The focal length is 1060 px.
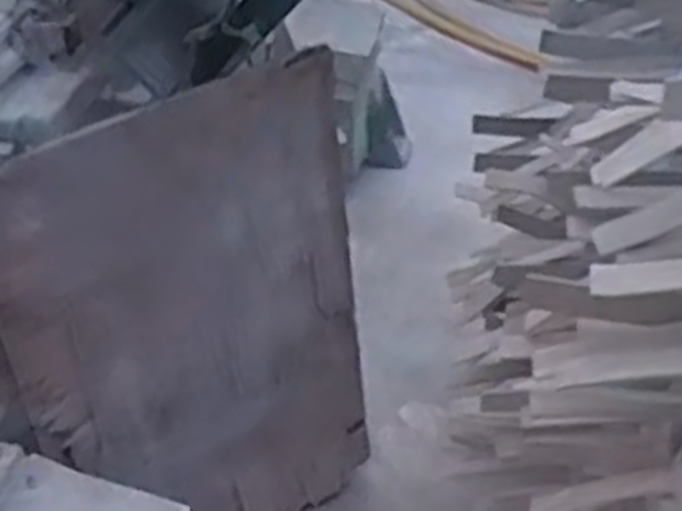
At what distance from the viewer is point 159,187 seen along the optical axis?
140.7 cm

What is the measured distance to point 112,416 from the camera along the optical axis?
146.7 cm

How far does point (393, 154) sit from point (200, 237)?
4.213ft

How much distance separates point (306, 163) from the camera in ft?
5.013

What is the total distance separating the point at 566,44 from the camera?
150.2 cm

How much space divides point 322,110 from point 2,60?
1.534ft

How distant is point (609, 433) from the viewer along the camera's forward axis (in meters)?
1.279

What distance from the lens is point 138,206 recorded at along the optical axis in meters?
1.397

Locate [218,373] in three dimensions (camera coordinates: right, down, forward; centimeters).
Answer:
(-18.4, 17.6, 155.2)

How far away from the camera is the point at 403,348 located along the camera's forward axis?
2163 millimetres

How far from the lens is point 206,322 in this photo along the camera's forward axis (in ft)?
4.939

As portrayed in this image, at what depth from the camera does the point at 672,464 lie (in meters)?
1.099

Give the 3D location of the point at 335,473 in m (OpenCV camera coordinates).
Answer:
(-0.012, 0.375, 1.790)

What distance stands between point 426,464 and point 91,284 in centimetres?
76.8

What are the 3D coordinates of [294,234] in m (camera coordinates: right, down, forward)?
(-0.071, -0.028, 1.552)

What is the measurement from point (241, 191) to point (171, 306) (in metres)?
0.186
